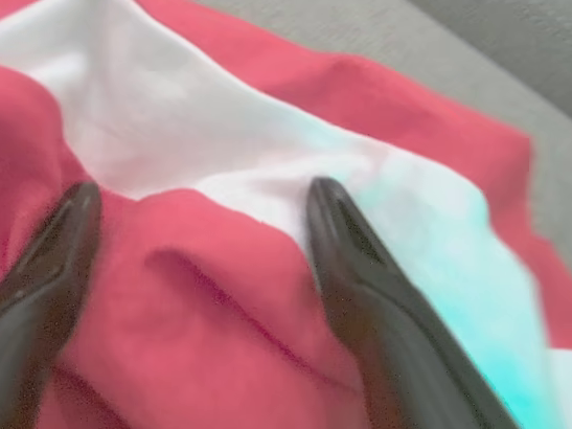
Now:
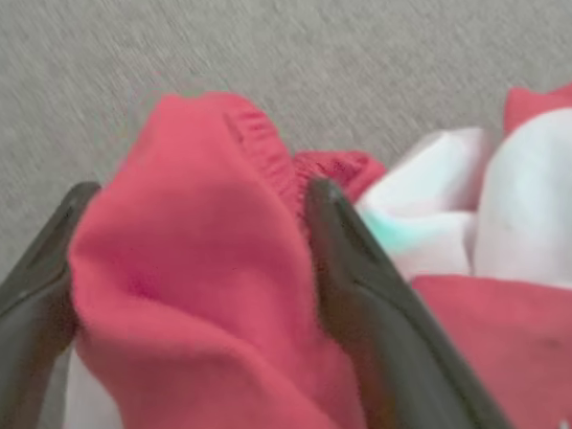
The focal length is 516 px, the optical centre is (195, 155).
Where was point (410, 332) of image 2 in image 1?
on the gripper
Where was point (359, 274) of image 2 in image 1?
on the gripper
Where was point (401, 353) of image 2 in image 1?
on the gripper
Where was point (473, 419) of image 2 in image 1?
on the gripper
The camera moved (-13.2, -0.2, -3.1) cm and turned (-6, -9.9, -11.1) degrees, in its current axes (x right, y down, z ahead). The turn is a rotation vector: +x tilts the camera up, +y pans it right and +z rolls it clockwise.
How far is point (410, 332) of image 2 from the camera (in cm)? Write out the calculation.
Match in image 1: it moves with the camera, so can't triangulate
Depth ≈ 7.2 cm
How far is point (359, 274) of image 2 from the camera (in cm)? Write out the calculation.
Match in image 1: it moves with the camera, so can't triangulate
Depth ≈ 8.2 cm
